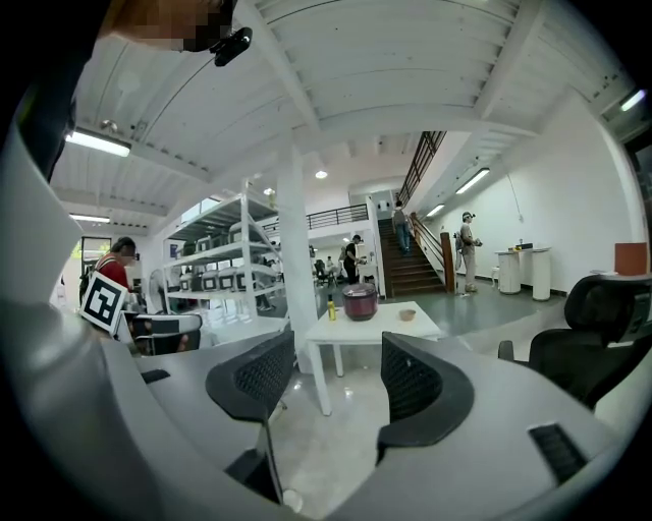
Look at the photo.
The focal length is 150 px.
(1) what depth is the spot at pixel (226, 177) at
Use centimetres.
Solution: I'd estimate 187.6 cm.
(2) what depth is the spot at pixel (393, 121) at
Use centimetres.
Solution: I'd estimate 133.3 cm.
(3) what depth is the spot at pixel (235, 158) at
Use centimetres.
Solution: I'd estimate 179.4 cm.
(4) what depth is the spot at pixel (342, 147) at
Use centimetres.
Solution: I'd estimate 632.3 cm.
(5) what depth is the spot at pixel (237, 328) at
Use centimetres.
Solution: I'd estimate 138.6 cm.
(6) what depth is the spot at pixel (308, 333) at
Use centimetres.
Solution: I'd estimate 93.4 cm.
